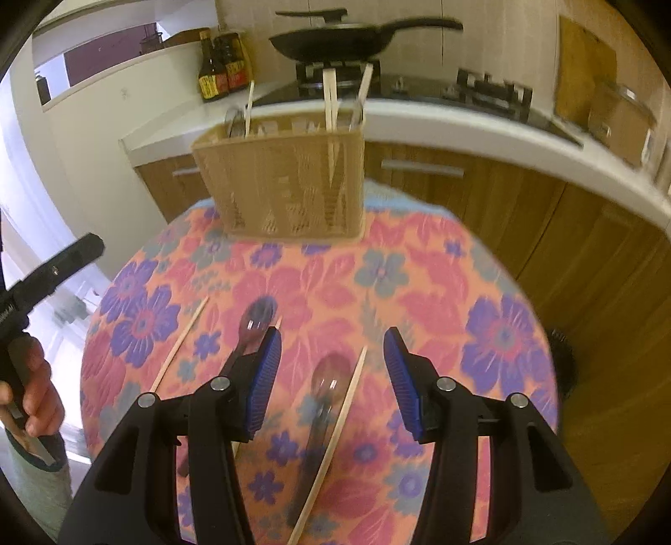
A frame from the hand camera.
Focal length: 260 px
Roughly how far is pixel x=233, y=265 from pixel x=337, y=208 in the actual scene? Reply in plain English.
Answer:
The distance of pixel x=233, y=265 from pixel x=337, y=208 is about 14.6 centimeters.
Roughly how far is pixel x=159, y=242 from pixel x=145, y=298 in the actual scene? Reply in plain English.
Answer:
The distance of pixel x=159, y=242 from pixel x=145, y=298 is about 11.2 centimeters.
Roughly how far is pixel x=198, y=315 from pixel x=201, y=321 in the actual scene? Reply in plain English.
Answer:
The distance of pixel x=198, y=315 from pixel x=201, y=321 is about 1.0 centimeters.
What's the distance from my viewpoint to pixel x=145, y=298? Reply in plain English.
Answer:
Pixel x=145, y=298 is at a depth of 28.2 centimeters.
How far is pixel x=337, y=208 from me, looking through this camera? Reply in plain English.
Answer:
The image puts pixel x=337, y=208 at a depth of 27.2 centimeters.
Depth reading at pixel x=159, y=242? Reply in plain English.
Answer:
From the viewpoint of this photo, pixel x=159, y=242 is 35.0 centimeters away.
